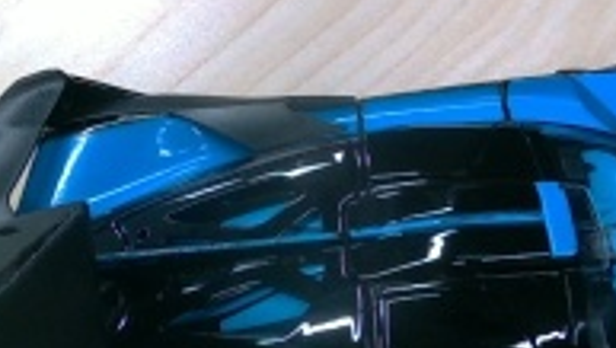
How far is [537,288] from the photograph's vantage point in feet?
0.300

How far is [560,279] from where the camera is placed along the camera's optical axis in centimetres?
9.2

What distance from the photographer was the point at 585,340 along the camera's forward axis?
0.294 ft

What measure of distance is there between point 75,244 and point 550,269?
61 mm

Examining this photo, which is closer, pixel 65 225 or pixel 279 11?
pixel 65 225

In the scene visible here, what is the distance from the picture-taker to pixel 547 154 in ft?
0.337

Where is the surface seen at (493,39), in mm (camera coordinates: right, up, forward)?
(41, 30, 152)

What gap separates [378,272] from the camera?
8.4 cm

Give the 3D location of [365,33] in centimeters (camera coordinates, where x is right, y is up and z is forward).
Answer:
(1.3, 3.1, 15.5)

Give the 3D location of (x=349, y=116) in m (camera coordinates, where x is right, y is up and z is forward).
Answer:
(0.006, 0.008, 0.098)

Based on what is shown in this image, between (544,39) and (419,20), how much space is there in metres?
0.028

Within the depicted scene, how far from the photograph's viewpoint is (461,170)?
9.5cm

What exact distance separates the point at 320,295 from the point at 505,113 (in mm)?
45

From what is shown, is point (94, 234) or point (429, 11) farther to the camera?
point (429, 11)

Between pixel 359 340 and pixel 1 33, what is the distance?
123 mm

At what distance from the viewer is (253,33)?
0.157 metres

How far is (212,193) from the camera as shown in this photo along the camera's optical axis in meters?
0.092

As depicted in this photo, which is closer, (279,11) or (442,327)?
(442,327)

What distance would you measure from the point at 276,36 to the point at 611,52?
0.074m

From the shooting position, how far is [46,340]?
0.241ft
